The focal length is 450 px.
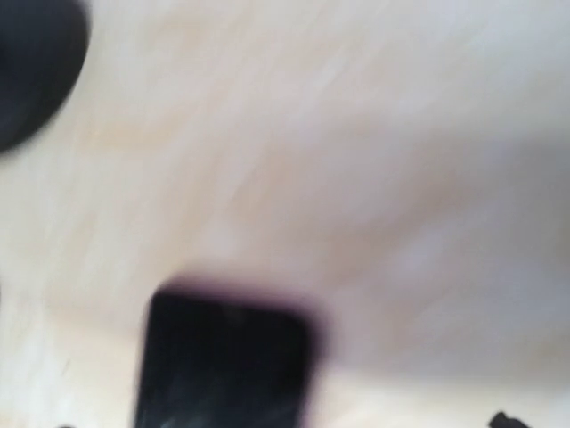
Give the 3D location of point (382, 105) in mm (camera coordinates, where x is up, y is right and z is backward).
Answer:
(44, 42, -181)

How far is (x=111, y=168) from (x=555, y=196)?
19.0 centimetres

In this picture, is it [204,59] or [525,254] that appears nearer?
[525,254]

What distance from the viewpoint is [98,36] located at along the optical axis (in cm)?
21.7

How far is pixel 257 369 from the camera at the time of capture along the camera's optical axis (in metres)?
0.171

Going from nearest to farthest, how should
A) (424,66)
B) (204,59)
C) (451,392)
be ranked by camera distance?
(451,392) < (424,66) < (204,59)

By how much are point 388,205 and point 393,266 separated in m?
0.024

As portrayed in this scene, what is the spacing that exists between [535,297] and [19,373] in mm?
231

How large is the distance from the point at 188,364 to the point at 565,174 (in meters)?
0.169

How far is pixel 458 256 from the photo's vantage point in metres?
0.165

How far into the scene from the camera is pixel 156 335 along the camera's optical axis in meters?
0.182

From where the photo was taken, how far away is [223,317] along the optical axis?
17.8 cm

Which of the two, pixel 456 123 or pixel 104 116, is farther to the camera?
pixel 104 116

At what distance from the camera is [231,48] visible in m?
0.199

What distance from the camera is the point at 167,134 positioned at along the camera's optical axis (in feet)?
0.652

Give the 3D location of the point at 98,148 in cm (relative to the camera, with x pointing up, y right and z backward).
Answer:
(3.1, -8.6, -20.5)

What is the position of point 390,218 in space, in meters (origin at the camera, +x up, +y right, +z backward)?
(-0.002, 0.042, -0.173)

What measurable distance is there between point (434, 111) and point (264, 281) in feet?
0.317

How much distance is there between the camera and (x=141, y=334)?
0.186 meters

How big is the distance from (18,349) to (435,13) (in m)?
0.248

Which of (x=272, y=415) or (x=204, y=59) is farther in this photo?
(x=204, y=59)

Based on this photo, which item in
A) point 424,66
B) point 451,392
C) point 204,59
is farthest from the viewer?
point 204,59

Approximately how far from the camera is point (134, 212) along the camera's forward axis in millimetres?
196
